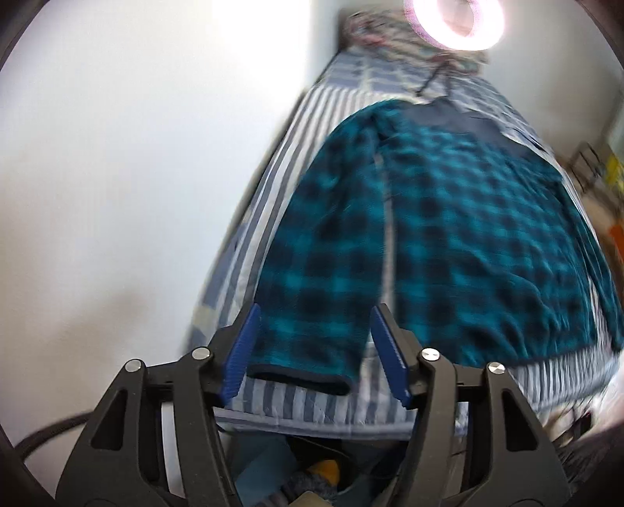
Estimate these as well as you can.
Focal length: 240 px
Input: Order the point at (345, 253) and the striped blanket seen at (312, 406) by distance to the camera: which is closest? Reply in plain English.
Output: The striped blanket seen at (312, 406), by the look of it.
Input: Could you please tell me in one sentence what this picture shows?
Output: A teal and black checked long-sleeved top lies spread out on a striped cloth surface, with the two black and blue fingers of a gripper in the foreground.
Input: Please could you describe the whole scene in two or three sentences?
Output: A checked teal and black long-sleeved garment is laid out on a bed-like surface covered in blue, grey and white striped fabric, beside a plain white wall. A glowing ring-shaped light stands at the far end, near some patterned fabric. In the foreground, a black gripper with blue pads on its two fingers reaches toward the garment.
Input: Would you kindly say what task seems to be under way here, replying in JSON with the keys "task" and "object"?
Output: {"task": "handling a garment that is laid out flat, possibly to fold it", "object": "checked long-sleeved top"}
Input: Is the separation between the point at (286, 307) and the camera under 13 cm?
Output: no
